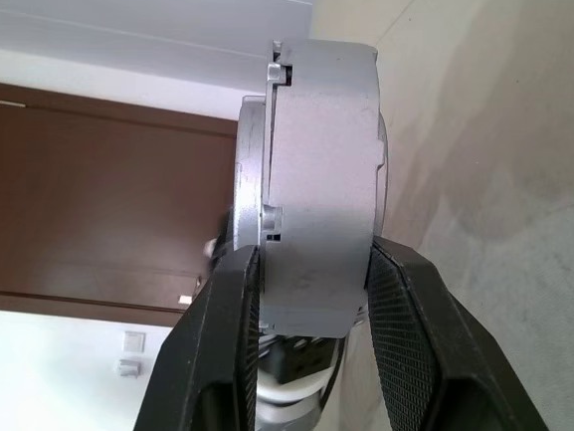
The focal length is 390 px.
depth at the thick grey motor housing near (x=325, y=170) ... 0.090 metres
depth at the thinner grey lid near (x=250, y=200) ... 0.097 metres
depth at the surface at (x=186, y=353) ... 0.061 metres
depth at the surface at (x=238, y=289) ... 0.072 metres
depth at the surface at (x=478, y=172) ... 0.161 metres
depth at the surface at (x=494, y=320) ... 0.140 metres
